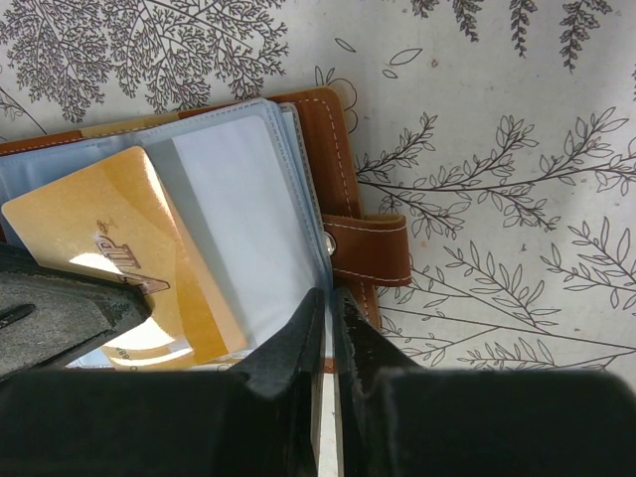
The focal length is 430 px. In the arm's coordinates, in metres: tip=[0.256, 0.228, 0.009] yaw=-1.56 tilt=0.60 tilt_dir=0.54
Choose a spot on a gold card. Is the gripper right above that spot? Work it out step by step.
Gold card: at (96, 224)
Spot straight below the gripper: (335, 287)
Error right in the image ≈ -0.080 m
Error up in the image ≈ 0.024 m
Image right, in the arm's axes = (cos(yaw), sin(yaw)) = (cos(-1.56), sin(-1.56)) = (0.011, -1.000)
Image up, in the arm's axes = (-sin(yaw), cos(yaw)) = (1.000, 0.011)
Move = error right × image right + error up × image up = -0.080 × (0.011, -1.000) + 0.024 × (1.000, 0.011) = (0.023, 0.080) m
Goal = tip + move = (0.256, 0.228) + (0.023, 0.080) = (0.279, 0.308) m
Length of the move = √(0.023² + 0.080²) = 0.083 m
Lined up (within 0.02 m)? 0.083 ≥ 0.02, so no
